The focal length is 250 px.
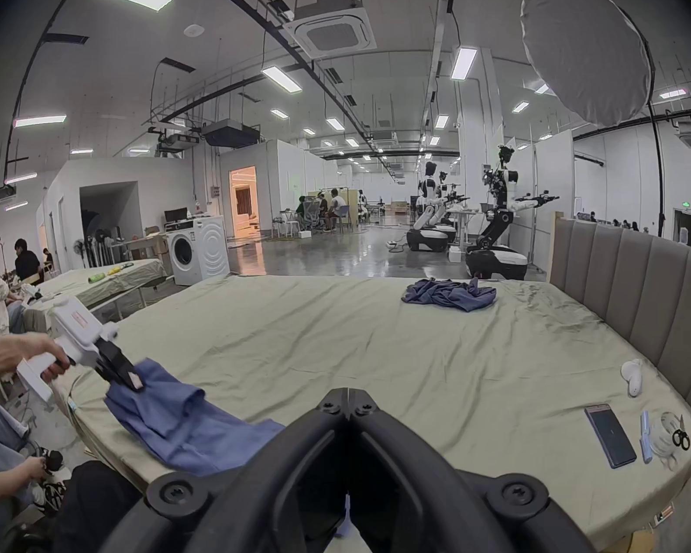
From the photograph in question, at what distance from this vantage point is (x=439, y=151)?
7.281 meters

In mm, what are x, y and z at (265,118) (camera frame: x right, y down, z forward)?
(-2867, -5718, 7544)

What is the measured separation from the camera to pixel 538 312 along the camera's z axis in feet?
2.367

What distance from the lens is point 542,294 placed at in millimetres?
878

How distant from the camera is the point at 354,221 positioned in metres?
7.568

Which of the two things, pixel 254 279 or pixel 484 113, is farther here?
pixel 484 113

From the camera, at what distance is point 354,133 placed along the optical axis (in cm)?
785.2

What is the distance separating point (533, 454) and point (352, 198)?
7.703 metres

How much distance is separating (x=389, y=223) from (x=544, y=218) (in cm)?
538.3

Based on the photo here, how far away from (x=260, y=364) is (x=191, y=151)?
897.2 cm

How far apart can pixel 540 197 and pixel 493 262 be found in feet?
2.909

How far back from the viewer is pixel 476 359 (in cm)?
52.6

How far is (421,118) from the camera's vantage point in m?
7.490

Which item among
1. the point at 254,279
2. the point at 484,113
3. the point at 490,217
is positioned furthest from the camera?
the point at 484,113

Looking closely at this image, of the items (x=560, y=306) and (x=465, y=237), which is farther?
(x=465, y=237)

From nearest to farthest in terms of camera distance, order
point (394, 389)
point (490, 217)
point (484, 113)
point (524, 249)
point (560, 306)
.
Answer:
point (394, 389)
point (560, 306)
point (490, 217)
point (524, 249)
point (484, 113)

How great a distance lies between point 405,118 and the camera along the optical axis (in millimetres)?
7612

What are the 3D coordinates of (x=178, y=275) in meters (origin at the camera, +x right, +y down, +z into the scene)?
(-2.210, -0.043, 2.818)

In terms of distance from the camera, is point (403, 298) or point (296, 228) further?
point (296, 228)

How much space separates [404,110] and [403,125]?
58.6 centimetres

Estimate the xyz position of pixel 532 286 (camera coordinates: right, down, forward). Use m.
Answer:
(0.899, 0.039, 0.975)

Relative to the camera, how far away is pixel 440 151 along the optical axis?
7299 millimetres

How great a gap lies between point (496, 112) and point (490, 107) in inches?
7.59
